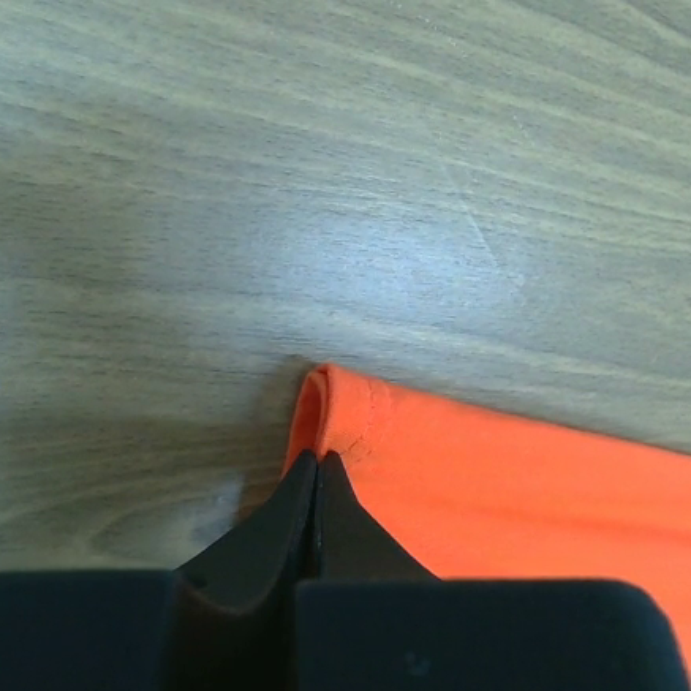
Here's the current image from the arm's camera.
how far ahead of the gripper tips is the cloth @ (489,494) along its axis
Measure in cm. About 1.3 cm along the axis.
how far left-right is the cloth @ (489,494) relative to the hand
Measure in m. It's 0.051 m to the right.
